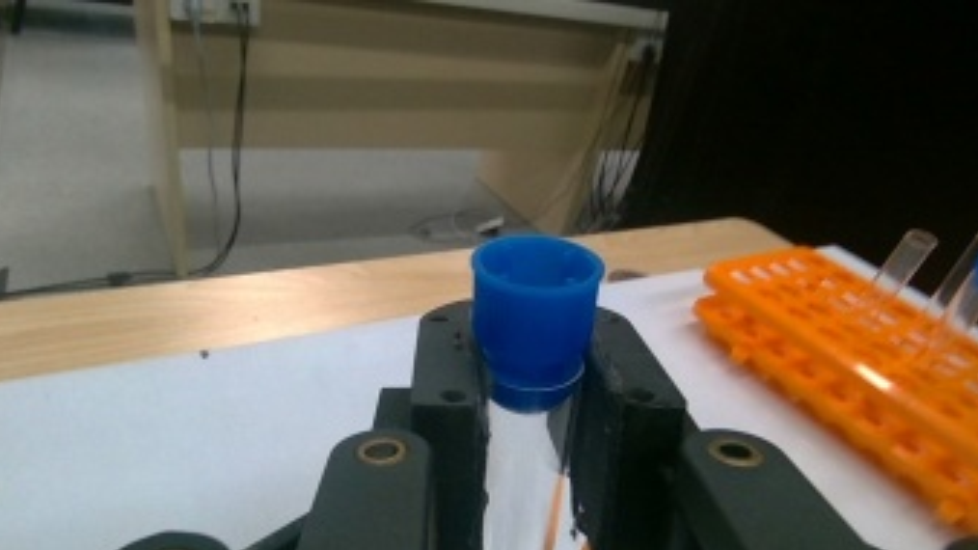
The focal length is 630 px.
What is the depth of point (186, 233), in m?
1.581
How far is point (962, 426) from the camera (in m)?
0.317
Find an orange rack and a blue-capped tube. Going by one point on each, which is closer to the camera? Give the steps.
Orange rack: pixel (950, 412), depth ~ 33.2 cm
Blue-capped tube: pixel (536, 270), depth ~ 10.2 cm
Compare the depths: 10.2 < 33.2
Closer to the camera: blue-capped tube
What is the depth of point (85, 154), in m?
2.074
